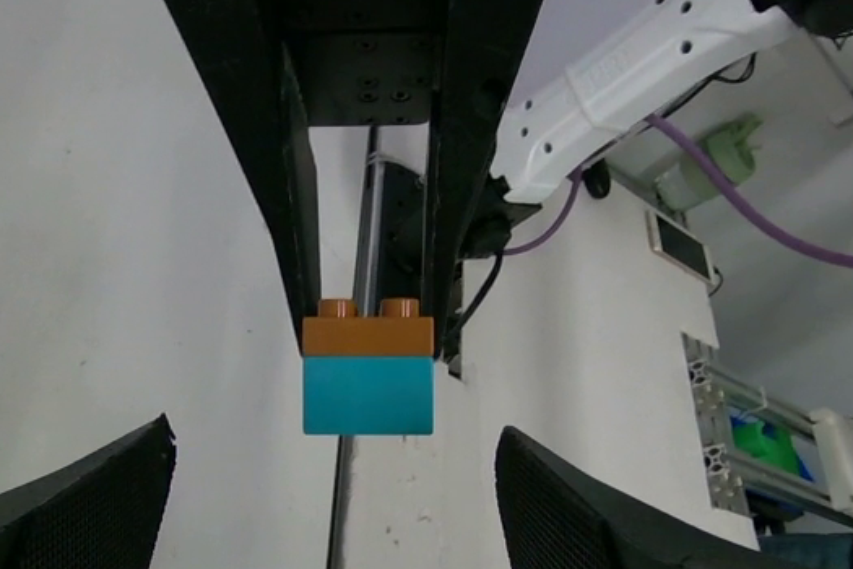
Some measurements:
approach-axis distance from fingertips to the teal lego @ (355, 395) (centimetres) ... 0.9
